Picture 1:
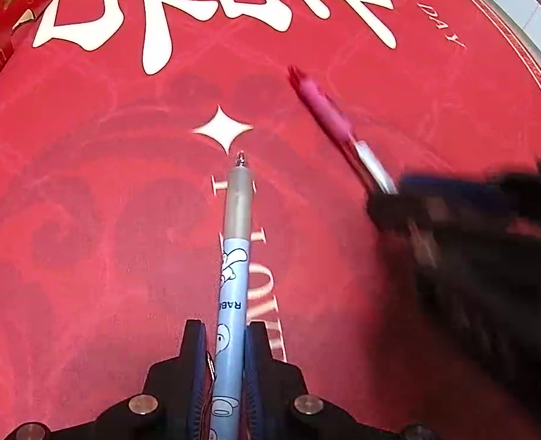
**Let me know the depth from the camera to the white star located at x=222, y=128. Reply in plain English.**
Close to 170 millimetres.

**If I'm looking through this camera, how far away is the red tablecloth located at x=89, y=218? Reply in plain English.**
Roughly 139 millimetres.

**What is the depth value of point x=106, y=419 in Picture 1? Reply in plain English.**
67 millimetres, roughly.

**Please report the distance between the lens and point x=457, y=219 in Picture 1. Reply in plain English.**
Roughly 102 millimetres.

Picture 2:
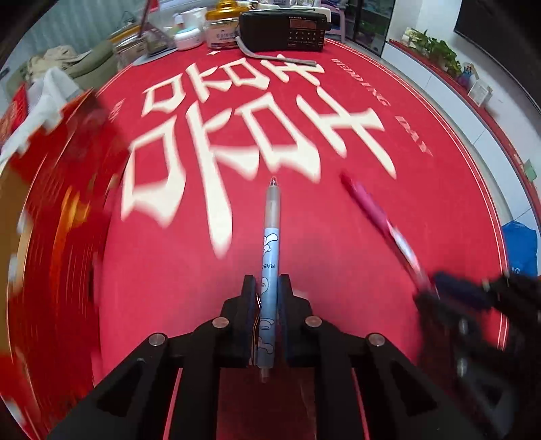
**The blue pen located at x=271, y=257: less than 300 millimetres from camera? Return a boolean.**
true

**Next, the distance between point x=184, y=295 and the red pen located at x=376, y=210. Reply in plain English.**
My estimate is 148 millimetres.

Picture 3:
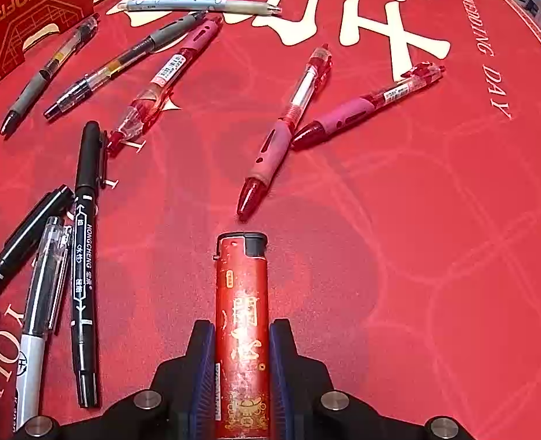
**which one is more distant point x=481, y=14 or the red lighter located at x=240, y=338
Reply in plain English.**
The more distant is point x=481, y=14.

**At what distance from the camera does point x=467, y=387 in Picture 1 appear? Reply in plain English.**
About 129 millimetres.

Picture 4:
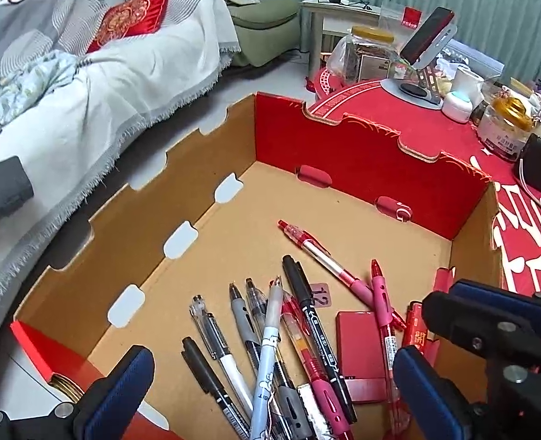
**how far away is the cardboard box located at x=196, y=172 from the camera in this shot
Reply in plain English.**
About 247 millimetres.

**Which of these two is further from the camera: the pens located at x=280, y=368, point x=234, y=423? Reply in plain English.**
The pens located at x=280, y=368 are deeper.

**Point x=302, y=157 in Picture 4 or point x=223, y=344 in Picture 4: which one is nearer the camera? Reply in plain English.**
Point x=223, y=344 in Picture 4 is closer to the camera.

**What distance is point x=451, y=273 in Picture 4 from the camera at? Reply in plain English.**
It's about 223 millimetres away.

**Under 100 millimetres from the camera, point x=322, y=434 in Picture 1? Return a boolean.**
true

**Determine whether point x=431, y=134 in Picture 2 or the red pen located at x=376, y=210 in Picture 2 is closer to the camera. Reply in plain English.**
The closer one is the red pen located at x=376, y=210 in Picture 2.

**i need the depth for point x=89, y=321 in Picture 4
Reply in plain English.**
I'd say 177 millimetres.

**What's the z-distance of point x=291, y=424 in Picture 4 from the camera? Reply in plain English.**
About 145 millimetres.

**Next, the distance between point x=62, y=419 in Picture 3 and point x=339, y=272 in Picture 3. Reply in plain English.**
The distance is about 125 millimetres.

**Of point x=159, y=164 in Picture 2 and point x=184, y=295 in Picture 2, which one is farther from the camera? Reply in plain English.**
I'd go with point x=159, y=164 in Picture 2.

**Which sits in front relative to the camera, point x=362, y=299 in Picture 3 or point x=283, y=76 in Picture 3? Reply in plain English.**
I'd say point x=362, y=299 in Picture 3.

